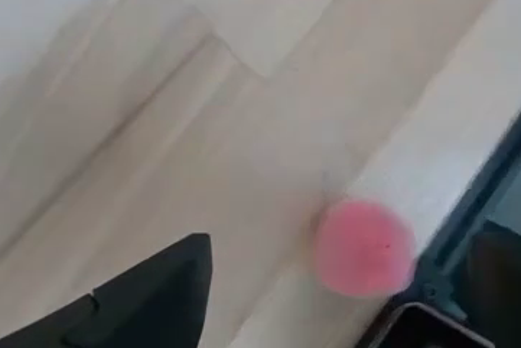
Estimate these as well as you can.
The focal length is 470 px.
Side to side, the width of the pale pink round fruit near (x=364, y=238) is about 3.1 centimeters.
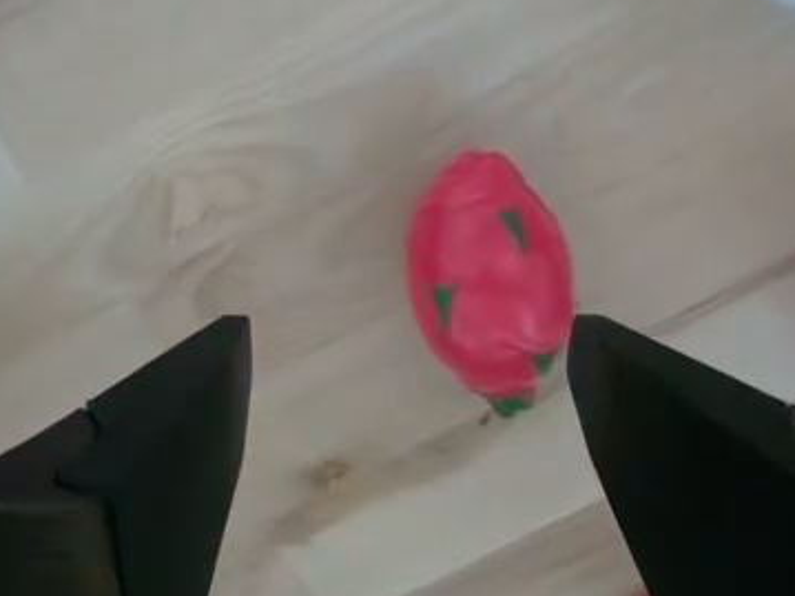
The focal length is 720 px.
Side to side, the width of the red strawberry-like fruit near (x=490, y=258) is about 4.8 centimeters.
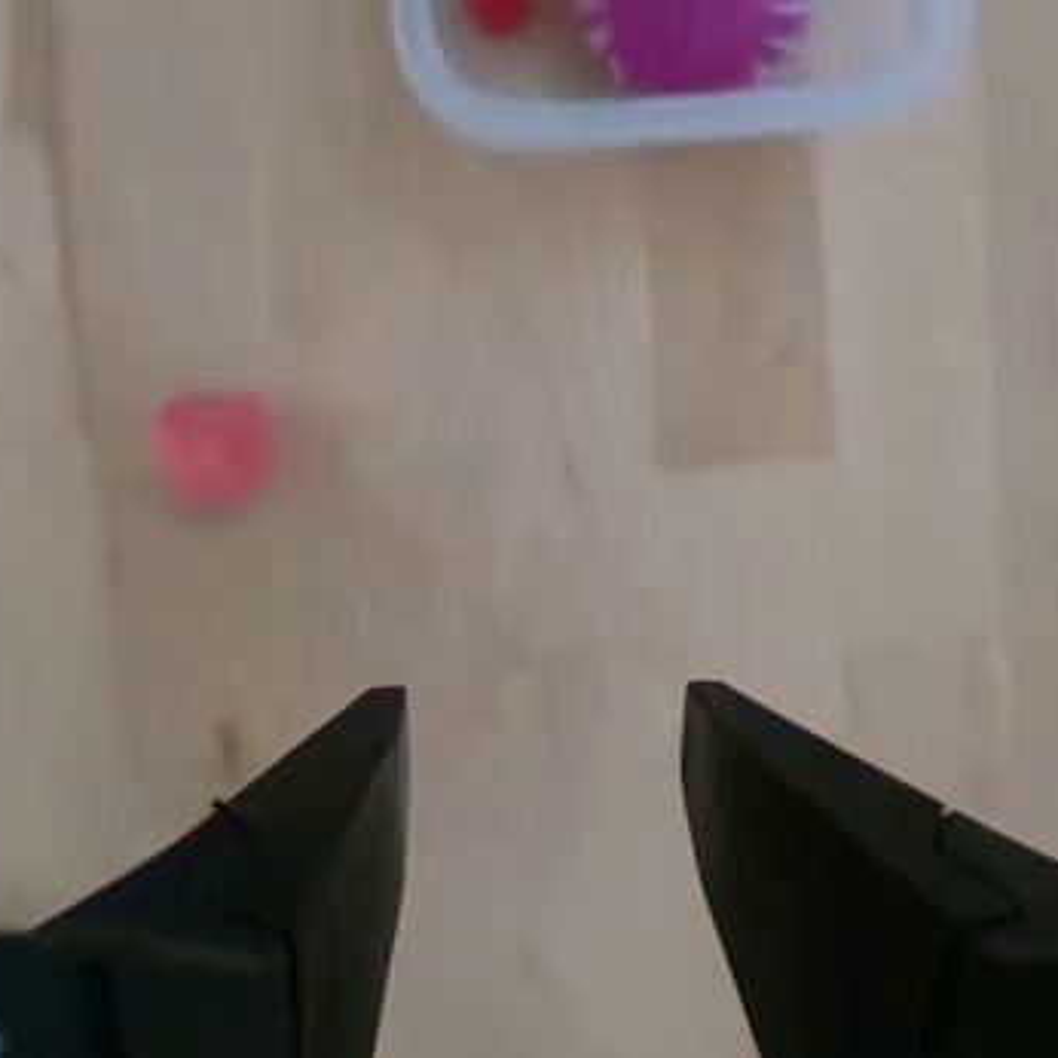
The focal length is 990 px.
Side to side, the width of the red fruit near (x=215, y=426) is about 2.8 centimeters.
